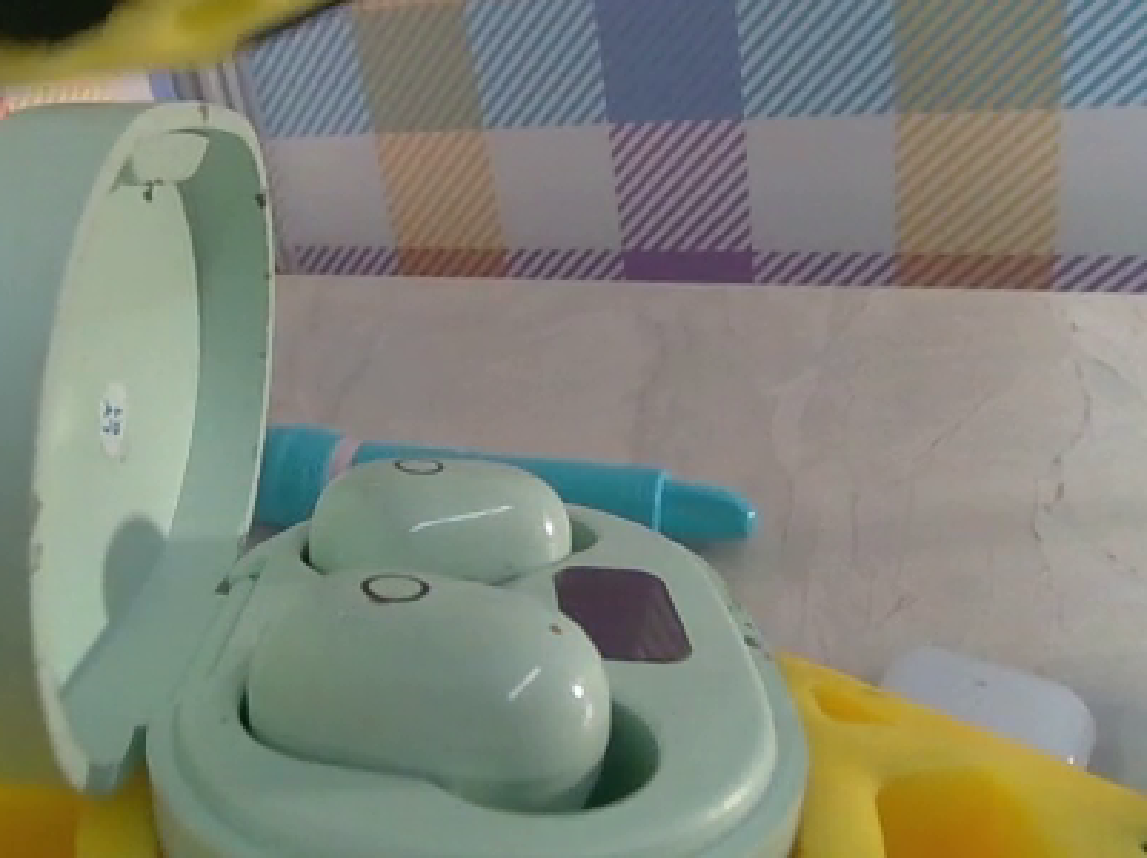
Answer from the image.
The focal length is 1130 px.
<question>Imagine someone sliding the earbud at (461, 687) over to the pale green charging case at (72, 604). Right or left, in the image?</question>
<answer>left</answer>
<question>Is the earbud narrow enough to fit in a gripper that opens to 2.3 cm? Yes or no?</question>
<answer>yes</answer>
